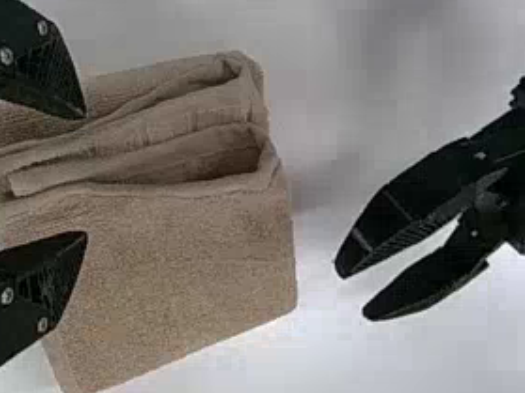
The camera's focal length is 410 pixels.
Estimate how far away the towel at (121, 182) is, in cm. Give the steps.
Actual size ≈ 19.5 cm
Edges: (98, 76), (162, 366)
Size in the image = √((162 - 98)² + (366 - 76)²) = 297 px
Distance = focal length · actual size / size in the image = 410 · 19.5 / 297 = 26.9 cm
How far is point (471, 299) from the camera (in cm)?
47.7
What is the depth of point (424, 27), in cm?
33.0
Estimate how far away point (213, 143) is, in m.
0.257
